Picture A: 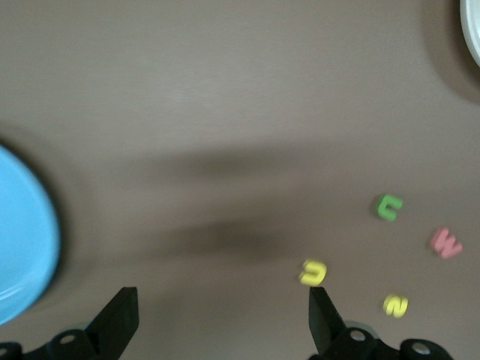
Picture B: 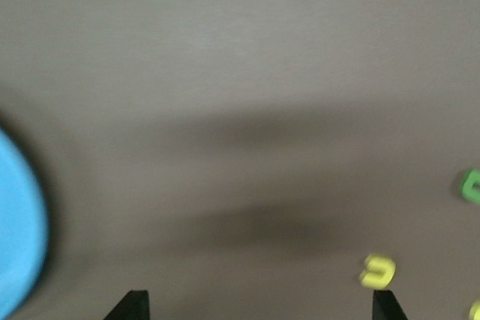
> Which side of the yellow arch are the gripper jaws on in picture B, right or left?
Left.
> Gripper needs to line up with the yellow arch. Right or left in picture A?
Right.
